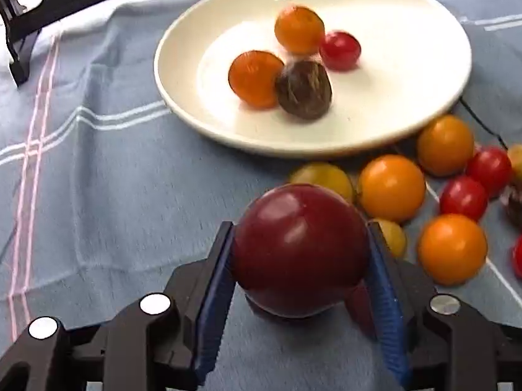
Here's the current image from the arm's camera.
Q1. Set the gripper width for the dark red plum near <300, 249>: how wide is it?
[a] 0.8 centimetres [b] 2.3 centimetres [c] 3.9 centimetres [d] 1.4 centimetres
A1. [c]

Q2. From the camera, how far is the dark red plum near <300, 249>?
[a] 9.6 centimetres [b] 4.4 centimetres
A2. [a]

